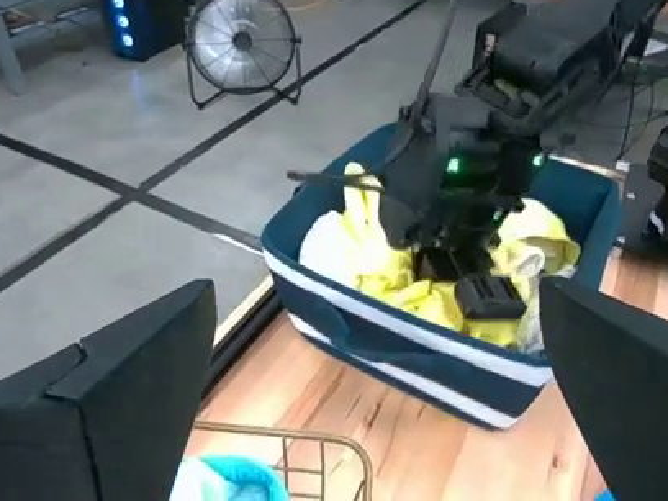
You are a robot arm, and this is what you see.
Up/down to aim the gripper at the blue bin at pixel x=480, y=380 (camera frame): Down
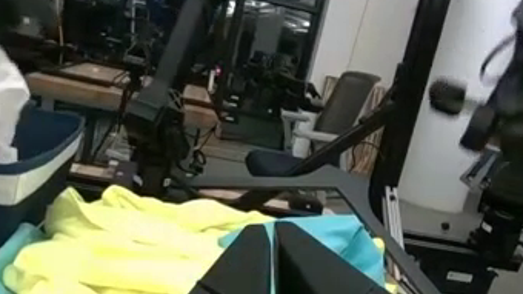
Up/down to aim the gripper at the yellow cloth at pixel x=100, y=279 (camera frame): Down
